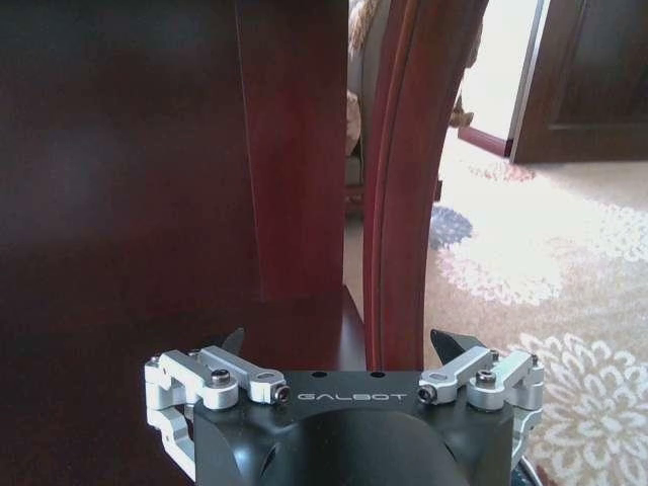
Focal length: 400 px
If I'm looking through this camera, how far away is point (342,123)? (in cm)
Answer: About 71.6 centimetres
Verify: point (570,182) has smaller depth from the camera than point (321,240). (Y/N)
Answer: N
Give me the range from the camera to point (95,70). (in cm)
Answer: About 59.8 centimetres
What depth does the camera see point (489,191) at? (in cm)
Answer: About 155.9 centimetres
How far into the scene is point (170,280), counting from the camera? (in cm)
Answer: About 78.2 centimetres
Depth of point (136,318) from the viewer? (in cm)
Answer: About 79.8 centimetres
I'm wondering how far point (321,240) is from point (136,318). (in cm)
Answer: About 40.8 centimetres
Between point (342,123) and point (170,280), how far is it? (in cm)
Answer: About 45.1 centimetres
